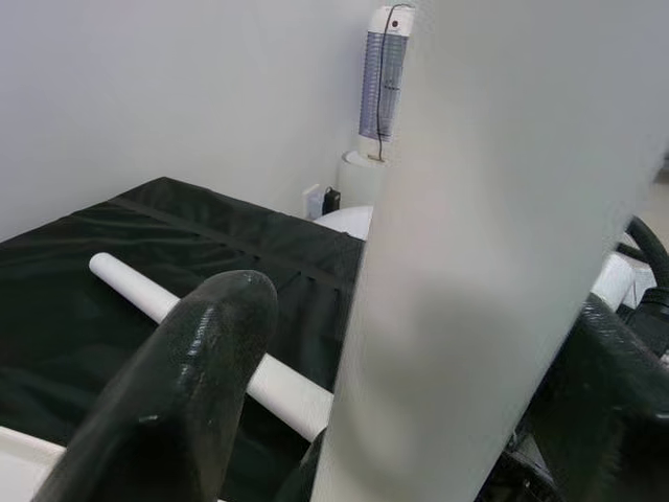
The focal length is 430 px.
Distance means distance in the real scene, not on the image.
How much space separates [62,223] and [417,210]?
0.56 meters

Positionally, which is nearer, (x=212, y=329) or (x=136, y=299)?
(x=212, y=329)

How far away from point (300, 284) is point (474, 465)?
37.4 cm

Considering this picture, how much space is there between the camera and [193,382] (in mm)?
60

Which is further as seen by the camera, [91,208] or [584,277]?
[91,208]

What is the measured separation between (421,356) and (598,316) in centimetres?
3.1

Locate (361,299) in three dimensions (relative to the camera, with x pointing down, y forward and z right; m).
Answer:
(0.009, 0.073, 0.004)

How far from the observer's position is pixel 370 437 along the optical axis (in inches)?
2.97

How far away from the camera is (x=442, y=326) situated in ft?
0.21

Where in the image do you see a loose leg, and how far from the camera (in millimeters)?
(158, 298), 379 millimeters

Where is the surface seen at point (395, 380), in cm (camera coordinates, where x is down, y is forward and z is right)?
(2.1, 6.9, 0.9)

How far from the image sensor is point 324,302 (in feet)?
1.38

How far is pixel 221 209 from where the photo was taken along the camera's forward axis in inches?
23.01

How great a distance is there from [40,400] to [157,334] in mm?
327

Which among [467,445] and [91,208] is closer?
[467,445]

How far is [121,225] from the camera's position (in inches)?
21.17

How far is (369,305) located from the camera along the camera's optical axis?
0.227 ft

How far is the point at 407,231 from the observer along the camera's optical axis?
6.2 centimetres
